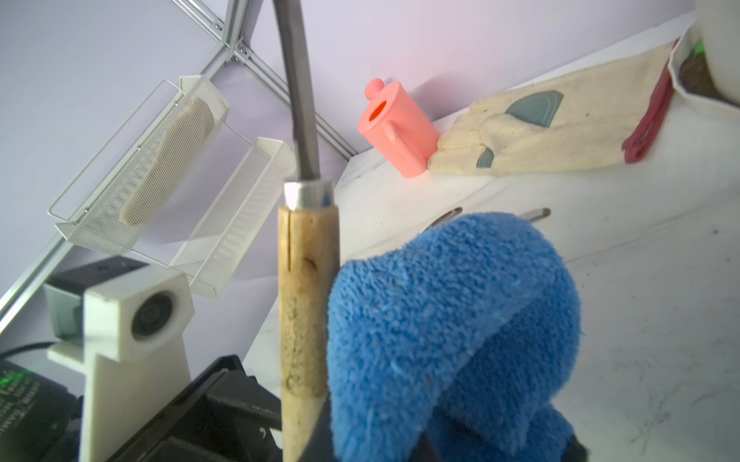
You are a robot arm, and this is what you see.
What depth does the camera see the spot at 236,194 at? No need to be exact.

61 cm.

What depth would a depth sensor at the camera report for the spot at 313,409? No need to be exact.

9 cm.

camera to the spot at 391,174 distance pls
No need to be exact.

53 cm.

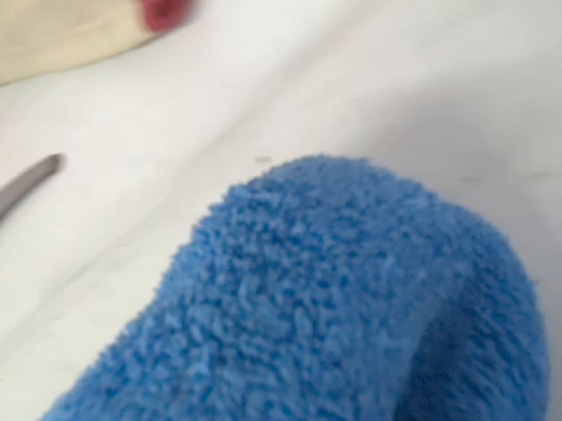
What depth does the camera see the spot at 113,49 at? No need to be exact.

22 cm.

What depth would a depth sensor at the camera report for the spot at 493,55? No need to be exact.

15 cm.

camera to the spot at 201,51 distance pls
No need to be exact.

20 cm.

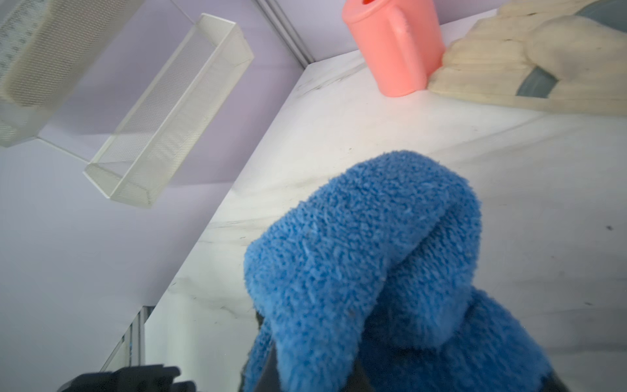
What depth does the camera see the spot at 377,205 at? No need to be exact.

7 cm.

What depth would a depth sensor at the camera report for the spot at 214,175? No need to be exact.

56 cm.

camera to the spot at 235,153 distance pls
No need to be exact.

57 cm.

